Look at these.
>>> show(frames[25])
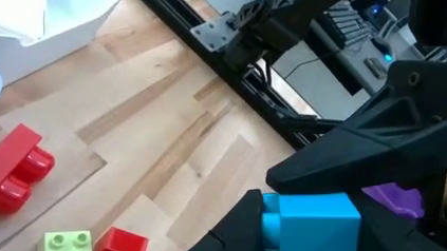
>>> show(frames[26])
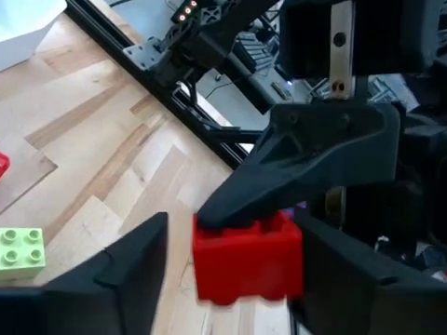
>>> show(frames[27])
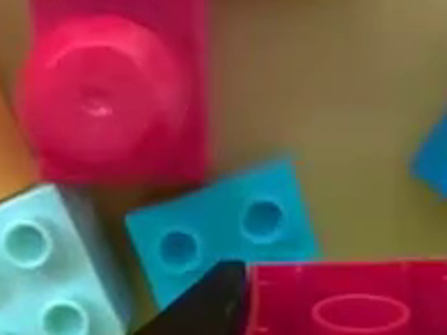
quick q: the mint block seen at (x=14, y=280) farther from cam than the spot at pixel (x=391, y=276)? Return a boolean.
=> True
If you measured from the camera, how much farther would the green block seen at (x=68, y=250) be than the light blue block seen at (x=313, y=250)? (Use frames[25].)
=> 18.2 centimeters.
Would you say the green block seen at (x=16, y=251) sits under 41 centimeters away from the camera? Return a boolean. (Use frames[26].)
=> True
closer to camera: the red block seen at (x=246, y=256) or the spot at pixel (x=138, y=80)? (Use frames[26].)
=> The red block seen at (x=246, y=256).
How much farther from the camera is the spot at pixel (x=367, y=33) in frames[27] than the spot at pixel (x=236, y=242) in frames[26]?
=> 6.7 centimeters.
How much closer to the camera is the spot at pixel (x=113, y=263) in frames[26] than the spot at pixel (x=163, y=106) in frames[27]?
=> 5.3 centimeters.
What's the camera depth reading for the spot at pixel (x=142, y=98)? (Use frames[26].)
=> 50.1 centimeters.
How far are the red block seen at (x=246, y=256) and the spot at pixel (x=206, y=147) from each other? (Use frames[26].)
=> 48.9 centimeters.
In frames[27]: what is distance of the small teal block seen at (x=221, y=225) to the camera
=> 14.0 centimeters.
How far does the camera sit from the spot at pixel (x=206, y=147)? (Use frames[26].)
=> 56.9 centimeters.
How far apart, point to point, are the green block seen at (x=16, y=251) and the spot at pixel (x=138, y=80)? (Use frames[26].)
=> 39.2 centimeters.
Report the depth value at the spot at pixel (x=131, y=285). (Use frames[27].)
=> 15.6 centimeters.
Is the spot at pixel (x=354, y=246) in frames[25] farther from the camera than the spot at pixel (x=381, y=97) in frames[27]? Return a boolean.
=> False
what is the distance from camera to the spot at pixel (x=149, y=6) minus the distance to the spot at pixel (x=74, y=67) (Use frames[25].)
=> 17.3 centimeters.
